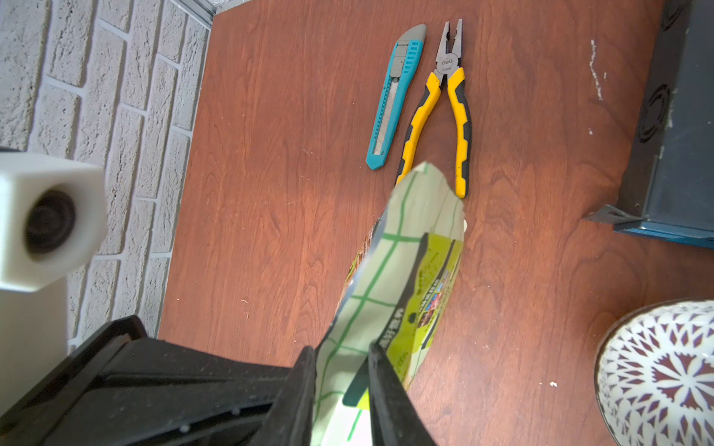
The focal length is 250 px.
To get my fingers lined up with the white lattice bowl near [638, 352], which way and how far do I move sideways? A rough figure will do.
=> 18 centimetres to the right
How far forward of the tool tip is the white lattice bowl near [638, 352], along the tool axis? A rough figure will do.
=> 4 centimetres
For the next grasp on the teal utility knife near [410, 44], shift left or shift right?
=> Right
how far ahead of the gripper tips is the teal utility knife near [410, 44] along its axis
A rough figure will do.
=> 29 centimetres
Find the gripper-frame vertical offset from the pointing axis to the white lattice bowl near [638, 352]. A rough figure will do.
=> 5 centimetres down
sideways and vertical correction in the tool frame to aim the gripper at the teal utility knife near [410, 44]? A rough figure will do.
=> 8 centimetres to the right; 13 centimetres up
